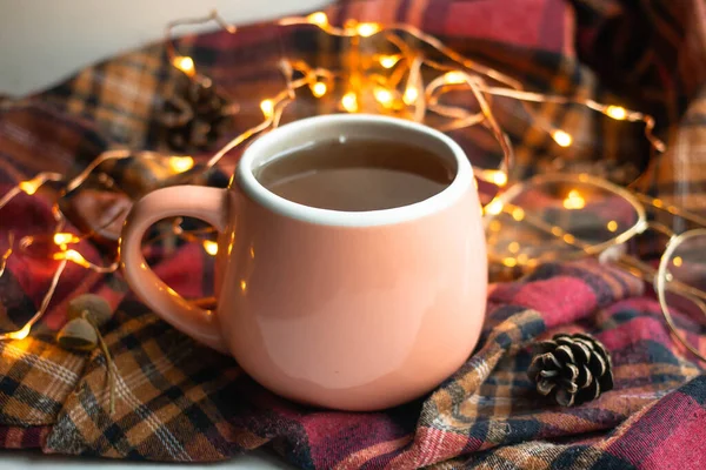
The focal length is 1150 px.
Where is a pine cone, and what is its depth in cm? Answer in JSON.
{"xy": [571, 368], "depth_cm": 40.5}
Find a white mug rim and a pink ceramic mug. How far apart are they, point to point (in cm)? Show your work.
White mug rim: at (341, 215), depth ≈ 36.1 cm
Pink ceramic mug: at (330, 277), depth ≈ 36.7 cm
Offset across the image ≈ 2.0 cm
Depth offset = 36.7 - 36.1 = 0.6 cm
Straight-line distance = √(offset across the image² + depth offset²) = √(2.0² + 0.6²) = 2.1 cm
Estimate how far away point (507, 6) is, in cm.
57.7
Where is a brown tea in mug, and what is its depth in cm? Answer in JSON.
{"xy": [357, 174], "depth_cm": 41.6}
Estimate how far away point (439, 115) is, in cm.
57.4
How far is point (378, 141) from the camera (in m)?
0.424
